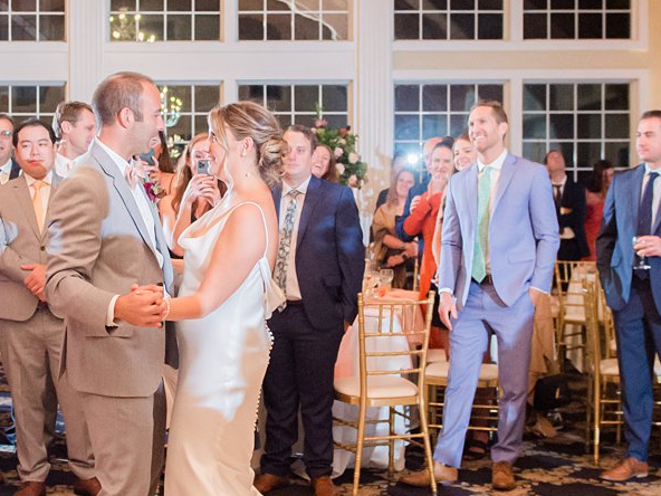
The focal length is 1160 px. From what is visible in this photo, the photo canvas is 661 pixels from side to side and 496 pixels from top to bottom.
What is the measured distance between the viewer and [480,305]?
562cm

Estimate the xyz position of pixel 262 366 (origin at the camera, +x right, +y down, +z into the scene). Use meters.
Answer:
(-0.21, 0.36, 3.56)

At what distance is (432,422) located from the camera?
21.8 ft

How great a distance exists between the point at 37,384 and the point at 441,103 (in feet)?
23.6

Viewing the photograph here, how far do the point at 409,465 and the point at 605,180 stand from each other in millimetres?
5428

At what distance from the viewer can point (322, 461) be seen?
5.25 m

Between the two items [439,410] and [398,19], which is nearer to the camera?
[439,410]

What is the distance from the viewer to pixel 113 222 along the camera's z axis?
3.18 m

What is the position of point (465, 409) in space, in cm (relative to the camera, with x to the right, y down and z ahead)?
(60, 74, 562)

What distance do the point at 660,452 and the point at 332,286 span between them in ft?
7.61

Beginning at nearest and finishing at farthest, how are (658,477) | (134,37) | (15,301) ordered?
(15,301) → (658,477) → (134,37)

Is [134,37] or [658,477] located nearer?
[658,477]

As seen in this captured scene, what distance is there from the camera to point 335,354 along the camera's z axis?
17.5ft

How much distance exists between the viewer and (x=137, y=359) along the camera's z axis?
3.21 meters

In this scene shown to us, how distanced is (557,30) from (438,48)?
1.20m

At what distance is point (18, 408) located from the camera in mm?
5020

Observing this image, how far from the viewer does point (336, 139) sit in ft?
34.7

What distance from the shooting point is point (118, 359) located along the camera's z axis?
3.19 m

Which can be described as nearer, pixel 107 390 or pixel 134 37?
pixel 107 390

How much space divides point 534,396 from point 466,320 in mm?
1947

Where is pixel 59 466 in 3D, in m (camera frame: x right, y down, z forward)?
(-1.31, 1.07, 5.59)

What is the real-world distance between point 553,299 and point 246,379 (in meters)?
5.07

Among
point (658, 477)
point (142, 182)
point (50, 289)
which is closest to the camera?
point (50, 289)
